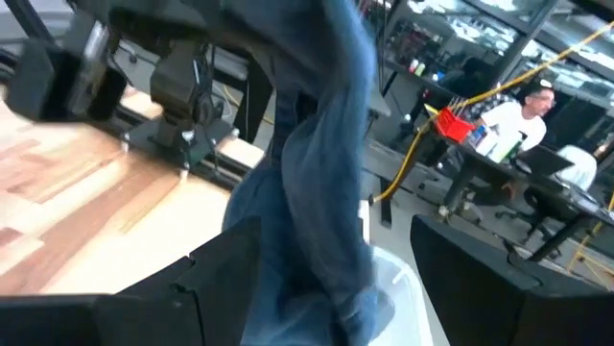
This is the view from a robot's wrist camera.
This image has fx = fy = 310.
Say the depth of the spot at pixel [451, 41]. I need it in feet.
The photo places the spot at pixel [451, 41] at a depth of 10.6ft.
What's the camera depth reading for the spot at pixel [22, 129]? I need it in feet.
The estimated depth of the spot at pixel [22, 129] from the camera is 1.5ft.
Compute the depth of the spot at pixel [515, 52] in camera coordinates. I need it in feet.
Along the camera's viewing axis, the spot at pixel [515, 52] is 9.9ft out.
